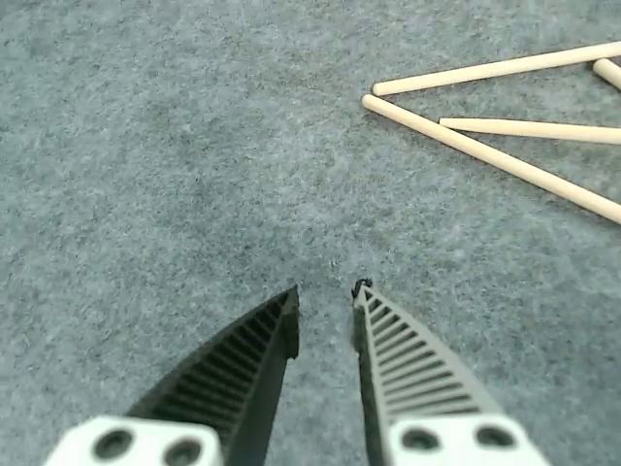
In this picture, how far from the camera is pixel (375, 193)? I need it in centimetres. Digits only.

17.8

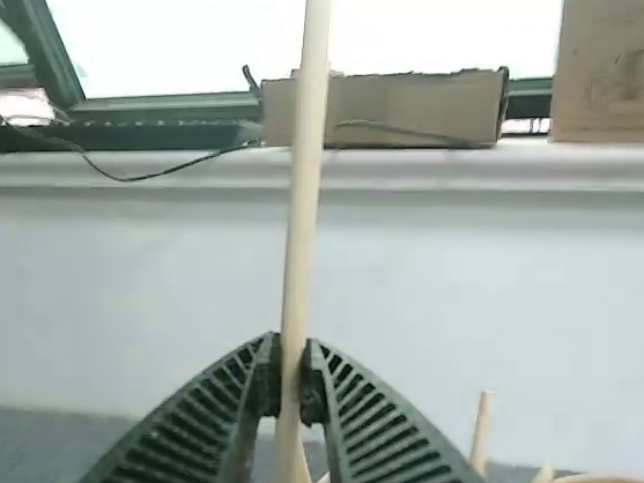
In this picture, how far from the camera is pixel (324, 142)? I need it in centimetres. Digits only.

40.9

